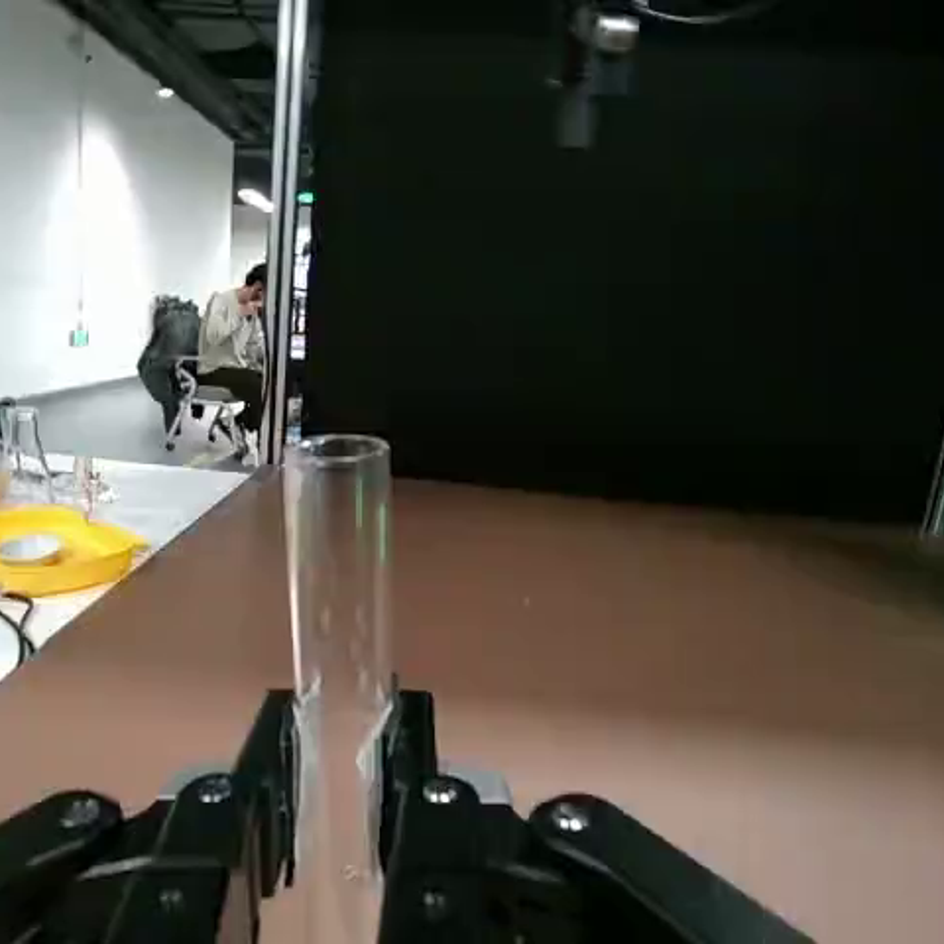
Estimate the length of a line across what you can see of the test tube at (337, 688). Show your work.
Actual size ≈ 1.7 cm
Edge pixels: (296, 689), (392, 688)
Size in the image = √((392 − 296)² + (689 − 688)²) = 96 px
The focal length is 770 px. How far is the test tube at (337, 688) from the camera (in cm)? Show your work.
Depth = focal length × actual size / size in the image = 770 × 1.7 / 96 = 13.6 cm
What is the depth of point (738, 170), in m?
1.212
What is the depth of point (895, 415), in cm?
126.1
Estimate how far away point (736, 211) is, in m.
1.224
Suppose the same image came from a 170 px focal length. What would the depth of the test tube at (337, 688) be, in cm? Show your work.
Depth = focal length × actual size / size in the image = 170 × 1.7 / 96 = 3.0 cm
